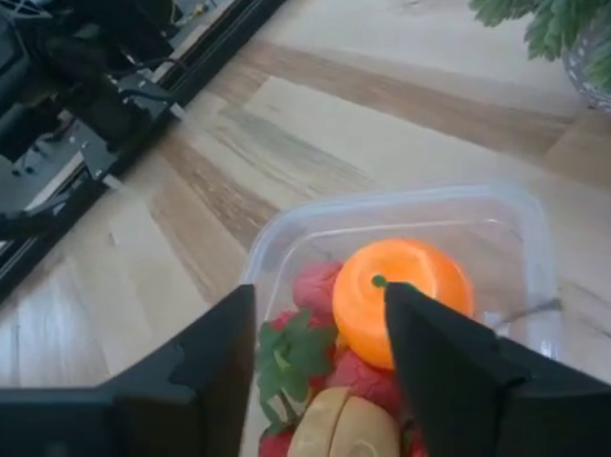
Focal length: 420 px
The separation between the fingertips and the strawberry at (371, 381) measures 69 mm.
